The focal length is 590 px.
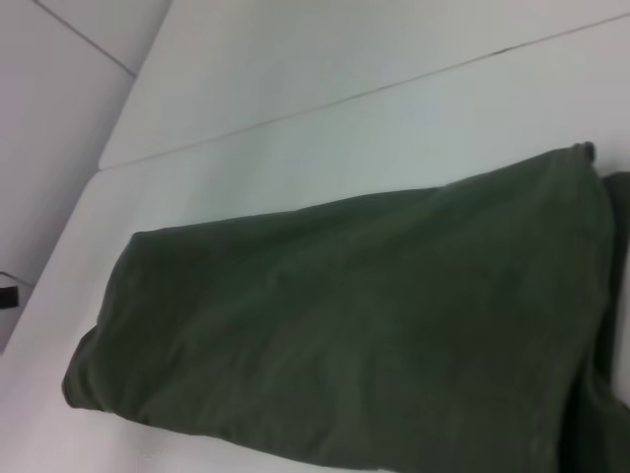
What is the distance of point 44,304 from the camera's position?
2.868 feet

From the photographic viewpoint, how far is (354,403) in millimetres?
383

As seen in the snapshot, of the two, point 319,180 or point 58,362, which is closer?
point 319,180

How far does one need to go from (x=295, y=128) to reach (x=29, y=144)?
60.3cm

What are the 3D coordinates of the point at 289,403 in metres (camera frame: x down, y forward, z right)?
(0.114, 0.414, -0.021)

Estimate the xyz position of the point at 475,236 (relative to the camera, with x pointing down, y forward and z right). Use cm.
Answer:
(-0.2, 38.0, 9.9)

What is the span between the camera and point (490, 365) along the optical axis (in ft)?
1.085

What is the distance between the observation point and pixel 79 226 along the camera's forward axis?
0.932 m

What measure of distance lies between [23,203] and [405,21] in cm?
73.4

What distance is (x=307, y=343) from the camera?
0.431 m

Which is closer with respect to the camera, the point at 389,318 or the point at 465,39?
the point at 389,318

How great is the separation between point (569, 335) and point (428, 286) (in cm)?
9.8

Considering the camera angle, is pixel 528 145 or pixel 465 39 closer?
pixel 528 145

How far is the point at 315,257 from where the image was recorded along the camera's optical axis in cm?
47.8

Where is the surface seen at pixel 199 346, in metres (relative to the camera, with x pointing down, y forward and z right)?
(0.094, 0.523, -0.106)

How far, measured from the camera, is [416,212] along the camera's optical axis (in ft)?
1.381

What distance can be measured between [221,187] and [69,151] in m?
0.514

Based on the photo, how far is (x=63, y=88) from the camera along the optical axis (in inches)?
40.62

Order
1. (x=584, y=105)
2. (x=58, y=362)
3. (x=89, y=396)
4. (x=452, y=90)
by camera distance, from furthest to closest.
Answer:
(x=58, y=362) > (x=89, y=396) > (x=452, y=90) > (x=584, y=105)

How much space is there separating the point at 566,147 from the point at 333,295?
185 mm

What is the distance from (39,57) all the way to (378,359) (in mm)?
880

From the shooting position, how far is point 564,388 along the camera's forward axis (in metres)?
0.296

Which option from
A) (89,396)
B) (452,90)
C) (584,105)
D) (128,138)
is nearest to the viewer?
(584,105)
